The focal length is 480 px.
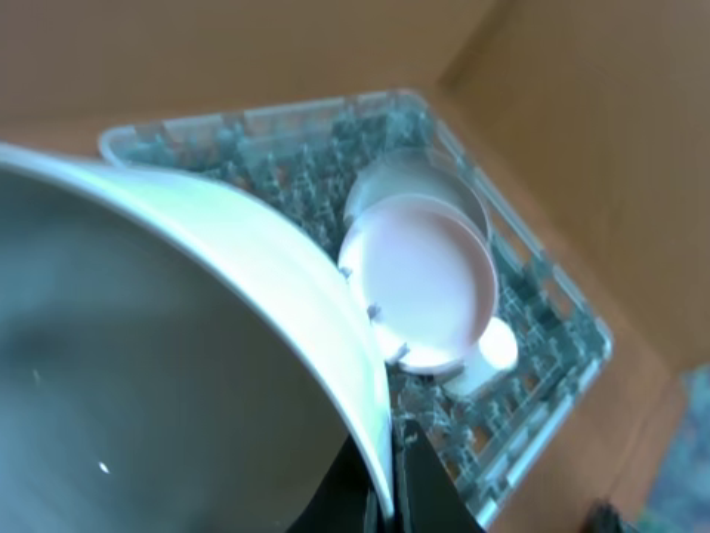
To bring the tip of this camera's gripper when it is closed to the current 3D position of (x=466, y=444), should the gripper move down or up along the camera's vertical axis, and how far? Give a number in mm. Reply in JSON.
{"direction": "down", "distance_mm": 177}

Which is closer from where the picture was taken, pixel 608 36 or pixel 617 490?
pixel 617 490

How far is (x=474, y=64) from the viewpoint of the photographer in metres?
0.971

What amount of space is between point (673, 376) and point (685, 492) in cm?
28.0

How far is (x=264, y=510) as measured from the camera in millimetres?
123

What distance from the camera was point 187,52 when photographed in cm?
58.7

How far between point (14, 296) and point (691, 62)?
3.040ft

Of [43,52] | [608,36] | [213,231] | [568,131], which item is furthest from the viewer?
[568,131]

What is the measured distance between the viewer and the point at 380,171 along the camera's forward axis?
57.2 centimetres

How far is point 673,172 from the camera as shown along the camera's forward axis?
2.589ft

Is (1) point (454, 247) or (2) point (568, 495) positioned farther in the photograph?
(2) point (568, 495)

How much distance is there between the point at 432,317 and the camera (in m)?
0.528

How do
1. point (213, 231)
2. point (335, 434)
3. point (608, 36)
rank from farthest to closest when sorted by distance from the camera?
point (608, 36) → point (335, 434) → point (213, 231)

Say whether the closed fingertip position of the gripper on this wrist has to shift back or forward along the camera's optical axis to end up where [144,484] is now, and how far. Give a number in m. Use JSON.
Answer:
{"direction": "forward", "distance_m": 0.033}

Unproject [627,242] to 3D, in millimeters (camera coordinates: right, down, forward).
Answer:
(518, -46, 876)

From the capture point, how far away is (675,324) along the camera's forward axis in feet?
2.827

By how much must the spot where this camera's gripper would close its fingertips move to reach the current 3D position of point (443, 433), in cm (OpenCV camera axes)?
(9.8, 16.1, 46.1)

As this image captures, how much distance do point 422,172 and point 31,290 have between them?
479 mm

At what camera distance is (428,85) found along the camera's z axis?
975 millimetres

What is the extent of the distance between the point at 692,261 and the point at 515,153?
0.387 meters

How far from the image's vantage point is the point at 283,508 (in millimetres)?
120

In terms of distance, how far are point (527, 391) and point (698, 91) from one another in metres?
0.557

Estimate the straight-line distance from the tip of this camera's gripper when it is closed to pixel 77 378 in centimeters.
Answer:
8.0

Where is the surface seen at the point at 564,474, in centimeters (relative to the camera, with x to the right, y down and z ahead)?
(28.0, 27.8, 62.0)

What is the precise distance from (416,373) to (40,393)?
491mm

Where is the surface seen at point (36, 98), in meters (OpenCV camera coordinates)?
(-0.338, -0.179, 0.532)

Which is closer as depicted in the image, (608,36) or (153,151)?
(153,151)
